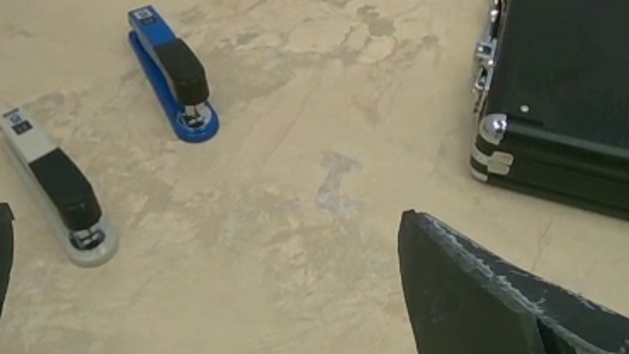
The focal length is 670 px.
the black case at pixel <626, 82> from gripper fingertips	430 mm.
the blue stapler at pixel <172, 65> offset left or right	Left 44 mm.
